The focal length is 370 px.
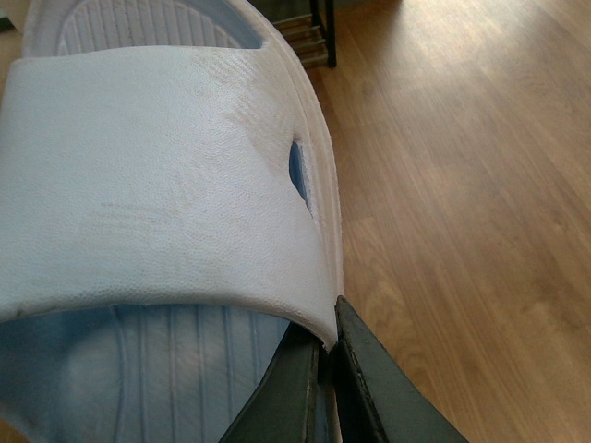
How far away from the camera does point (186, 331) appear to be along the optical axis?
0.120m

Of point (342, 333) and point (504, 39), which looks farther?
point (504, 39)

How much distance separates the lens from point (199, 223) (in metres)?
0.070

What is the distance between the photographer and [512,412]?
0.451 m

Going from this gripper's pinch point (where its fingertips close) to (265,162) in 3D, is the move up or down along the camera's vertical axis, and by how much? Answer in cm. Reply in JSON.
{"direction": "up", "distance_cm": 3.7}

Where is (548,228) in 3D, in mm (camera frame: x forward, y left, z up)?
(575, -400, -4)

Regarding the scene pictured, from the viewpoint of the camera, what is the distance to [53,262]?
64 mm

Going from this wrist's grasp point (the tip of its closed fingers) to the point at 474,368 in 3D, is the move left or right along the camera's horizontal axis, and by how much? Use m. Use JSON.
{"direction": "right", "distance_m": 0.228}

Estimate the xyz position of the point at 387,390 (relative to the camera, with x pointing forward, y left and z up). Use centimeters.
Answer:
(6.6, -1.7, -3.0)

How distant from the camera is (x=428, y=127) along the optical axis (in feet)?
2.350

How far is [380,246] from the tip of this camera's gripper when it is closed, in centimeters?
50.9

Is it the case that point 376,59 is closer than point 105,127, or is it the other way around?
point 105,127

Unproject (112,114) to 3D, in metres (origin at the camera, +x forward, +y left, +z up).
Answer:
(0.082, 0.041, 0.025)

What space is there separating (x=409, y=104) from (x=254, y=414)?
791 millimetres

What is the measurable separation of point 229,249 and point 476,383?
0.513 m

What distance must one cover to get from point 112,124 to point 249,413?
0.066 metres

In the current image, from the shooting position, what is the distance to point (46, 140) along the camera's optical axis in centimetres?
8.0

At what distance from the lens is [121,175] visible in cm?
7.3

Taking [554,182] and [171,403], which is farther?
[554,182]

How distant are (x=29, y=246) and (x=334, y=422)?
77 mm

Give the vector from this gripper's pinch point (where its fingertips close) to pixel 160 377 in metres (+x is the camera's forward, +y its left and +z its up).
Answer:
(0.015, 0.051, -0.026)

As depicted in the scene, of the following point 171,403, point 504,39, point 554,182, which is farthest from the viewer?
point 504,39

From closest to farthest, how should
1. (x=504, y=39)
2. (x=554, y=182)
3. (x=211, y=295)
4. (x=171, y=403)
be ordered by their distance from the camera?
(x=211, y=295) < (x=171, y=403) < (x=554, y=182) < (x=504, y=39)

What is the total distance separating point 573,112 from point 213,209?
856 mm

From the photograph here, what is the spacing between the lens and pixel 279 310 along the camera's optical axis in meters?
0.073

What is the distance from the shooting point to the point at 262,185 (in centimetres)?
8.2

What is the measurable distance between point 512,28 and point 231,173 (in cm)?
104.7
